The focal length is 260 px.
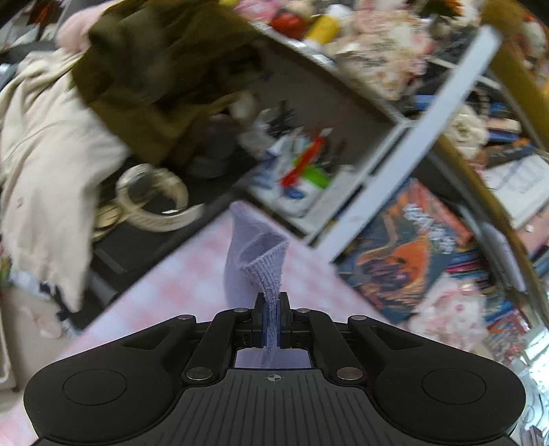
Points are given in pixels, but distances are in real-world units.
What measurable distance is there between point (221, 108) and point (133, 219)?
7.03 inches

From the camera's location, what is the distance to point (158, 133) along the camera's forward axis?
24.7 cm

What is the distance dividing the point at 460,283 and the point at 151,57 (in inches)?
24.60

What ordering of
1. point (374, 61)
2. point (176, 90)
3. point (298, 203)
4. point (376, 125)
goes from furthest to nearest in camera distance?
point (376, 125)
point (298, 203)
point (374, 61)
point (176, 90)

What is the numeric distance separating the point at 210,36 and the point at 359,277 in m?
0.439

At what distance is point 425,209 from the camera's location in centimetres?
40.6

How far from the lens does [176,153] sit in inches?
11.12

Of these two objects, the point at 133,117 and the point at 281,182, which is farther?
the point at 281,182

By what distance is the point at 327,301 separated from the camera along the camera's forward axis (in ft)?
1.236

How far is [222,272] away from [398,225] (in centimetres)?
31.5

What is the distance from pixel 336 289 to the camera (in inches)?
16.57

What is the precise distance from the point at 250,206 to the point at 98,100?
324 millimetres

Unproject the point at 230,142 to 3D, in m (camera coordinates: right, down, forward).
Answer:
(-0.061, -0.126, 0.326)

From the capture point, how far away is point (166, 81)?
0.221 m

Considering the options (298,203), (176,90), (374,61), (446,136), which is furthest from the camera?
(298,203)

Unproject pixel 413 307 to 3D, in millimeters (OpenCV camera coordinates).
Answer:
(261, 134, 423)

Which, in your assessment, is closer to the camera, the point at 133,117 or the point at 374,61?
the point at 133,117

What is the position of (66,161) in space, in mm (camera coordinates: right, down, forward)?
(-206, -74, 182)

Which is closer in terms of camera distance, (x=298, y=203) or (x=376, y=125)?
(x=298, y=203)

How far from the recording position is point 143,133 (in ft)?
0.789

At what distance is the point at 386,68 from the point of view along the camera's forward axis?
32.5cm

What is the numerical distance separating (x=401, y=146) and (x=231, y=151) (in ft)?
0.897

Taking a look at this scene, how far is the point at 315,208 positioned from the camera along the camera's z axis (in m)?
0.532
